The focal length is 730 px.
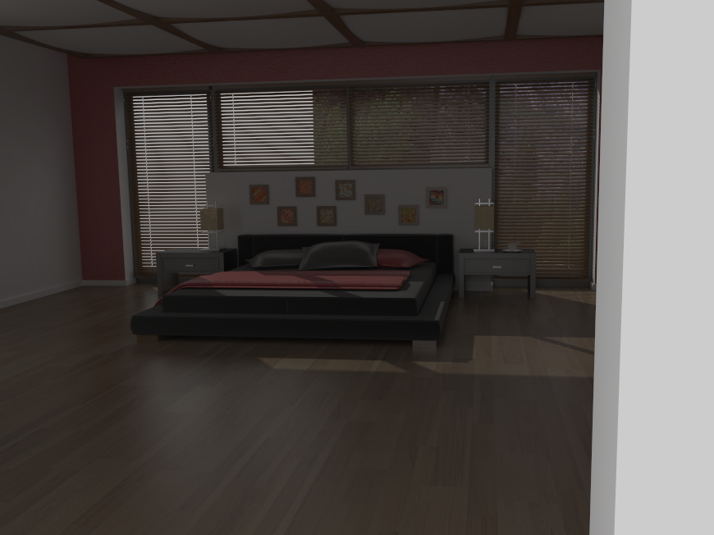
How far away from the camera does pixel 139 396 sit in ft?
12.7

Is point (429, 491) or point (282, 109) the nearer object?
point (429, 491)

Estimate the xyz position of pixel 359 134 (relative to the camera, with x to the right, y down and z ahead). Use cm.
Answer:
(2, -136, 745)

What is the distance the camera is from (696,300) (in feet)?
2.76

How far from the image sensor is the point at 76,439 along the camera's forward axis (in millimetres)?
3253

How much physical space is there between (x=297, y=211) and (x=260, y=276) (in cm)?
173

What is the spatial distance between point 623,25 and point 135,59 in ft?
24.4

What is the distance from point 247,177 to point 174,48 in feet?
4.61

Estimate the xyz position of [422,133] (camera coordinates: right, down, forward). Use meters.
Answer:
(0.66, -1.36, 7.41)

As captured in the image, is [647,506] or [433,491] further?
[433,491]

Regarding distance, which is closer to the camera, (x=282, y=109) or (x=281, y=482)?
(x=281, y=482)

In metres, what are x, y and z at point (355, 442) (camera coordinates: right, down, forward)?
(-0.01, 0.76, 3.14)

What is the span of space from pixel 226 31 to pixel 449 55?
2.20 metres

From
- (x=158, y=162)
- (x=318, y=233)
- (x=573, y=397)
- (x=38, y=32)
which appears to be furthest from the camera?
(x=158, y=162)

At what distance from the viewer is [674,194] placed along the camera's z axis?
832 mm

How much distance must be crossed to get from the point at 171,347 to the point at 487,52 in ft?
13.5

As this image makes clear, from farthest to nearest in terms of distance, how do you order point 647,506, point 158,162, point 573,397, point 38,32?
point 158,162 > point 38,32 > point 573,397 > point 647,506

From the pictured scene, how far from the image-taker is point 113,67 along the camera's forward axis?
764 cm

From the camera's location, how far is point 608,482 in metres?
0.94

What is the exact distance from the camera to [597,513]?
1.03 m

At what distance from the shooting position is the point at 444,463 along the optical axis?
289cm

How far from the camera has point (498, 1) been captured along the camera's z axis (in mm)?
5288

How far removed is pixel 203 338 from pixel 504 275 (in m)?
3.40
